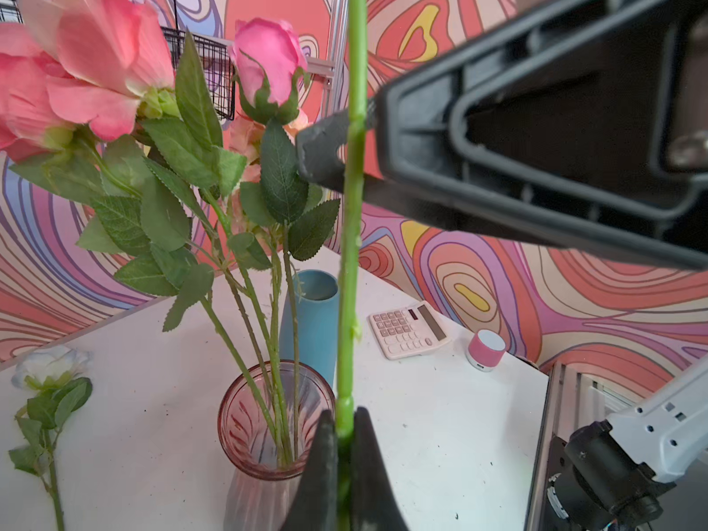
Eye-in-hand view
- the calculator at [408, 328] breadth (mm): 142
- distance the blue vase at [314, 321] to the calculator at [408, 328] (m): 0.329
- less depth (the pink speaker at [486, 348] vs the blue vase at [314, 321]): blue vase
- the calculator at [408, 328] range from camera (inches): 25.4
